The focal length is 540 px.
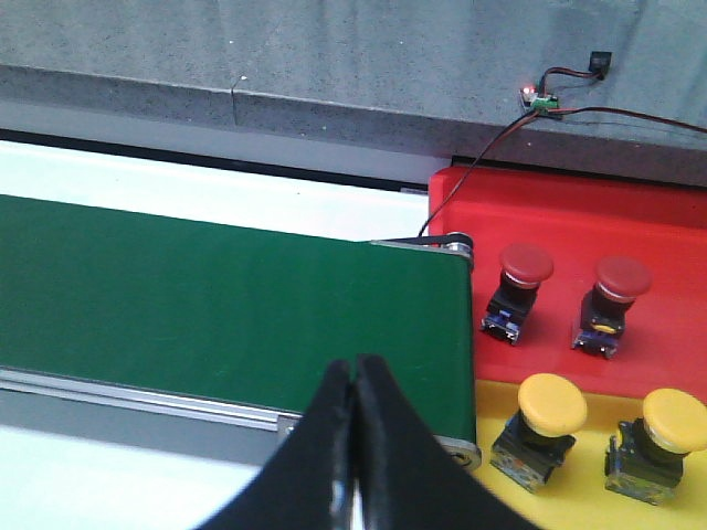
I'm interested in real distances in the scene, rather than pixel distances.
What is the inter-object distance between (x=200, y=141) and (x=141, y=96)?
0.072 meters

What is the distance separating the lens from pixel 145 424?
0.348 meters

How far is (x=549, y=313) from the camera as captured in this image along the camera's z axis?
17.88 inches

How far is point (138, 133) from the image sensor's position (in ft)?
1.917

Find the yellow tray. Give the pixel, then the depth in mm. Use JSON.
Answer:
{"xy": [586, 487], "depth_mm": 348}

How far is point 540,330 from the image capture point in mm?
440

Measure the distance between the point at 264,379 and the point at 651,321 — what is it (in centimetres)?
32.6

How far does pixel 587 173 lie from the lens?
53.2 centimetres

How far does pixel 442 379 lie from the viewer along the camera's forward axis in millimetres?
325

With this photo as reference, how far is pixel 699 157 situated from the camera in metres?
0.486

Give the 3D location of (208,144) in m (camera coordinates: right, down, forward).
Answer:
(-0.151, -0.115, 0.581)

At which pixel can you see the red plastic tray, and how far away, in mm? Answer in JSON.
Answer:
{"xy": [653, 215], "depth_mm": 541}

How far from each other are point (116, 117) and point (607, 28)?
23.48 inches

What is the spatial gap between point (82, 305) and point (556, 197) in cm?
43.3

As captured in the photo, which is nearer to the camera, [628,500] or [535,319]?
[628,500]

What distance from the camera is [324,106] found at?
51.4 centimetres

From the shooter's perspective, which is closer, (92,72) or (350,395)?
(350,395)

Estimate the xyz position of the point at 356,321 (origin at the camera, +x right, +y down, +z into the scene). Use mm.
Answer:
(4, 45, 354)

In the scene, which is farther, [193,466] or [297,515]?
[193,466]
